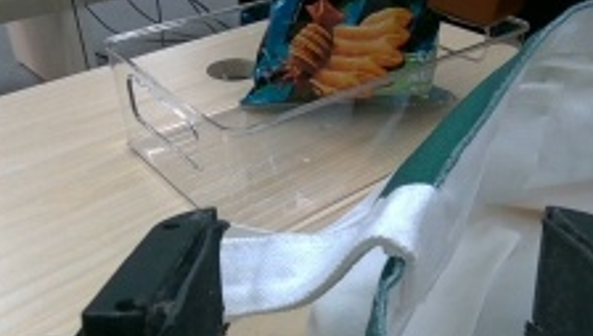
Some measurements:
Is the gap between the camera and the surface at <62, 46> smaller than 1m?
no

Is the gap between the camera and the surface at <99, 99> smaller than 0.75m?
yes

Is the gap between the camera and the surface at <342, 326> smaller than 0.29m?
yes

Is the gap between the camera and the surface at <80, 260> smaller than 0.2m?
no

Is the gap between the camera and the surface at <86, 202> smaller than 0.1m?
no

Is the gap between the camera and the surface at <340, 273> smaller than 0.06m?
no

